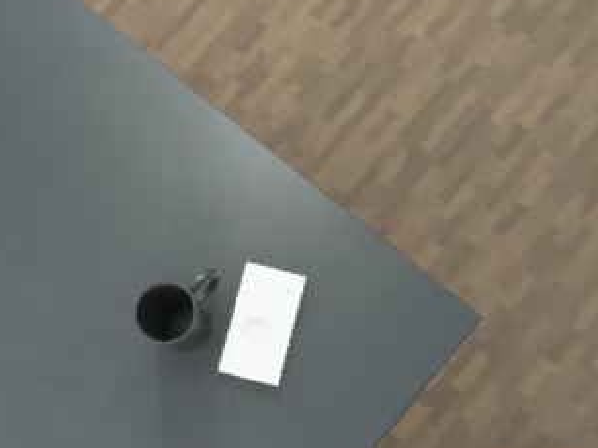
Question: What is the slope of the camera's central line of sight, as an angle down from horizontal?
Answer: 74°

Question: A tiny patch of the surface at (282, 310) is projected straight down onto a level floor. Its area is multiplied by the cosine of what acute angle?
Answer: 0°

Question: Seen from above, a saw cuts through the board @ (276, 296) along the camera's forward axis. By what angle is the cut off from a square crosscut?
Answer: 76°

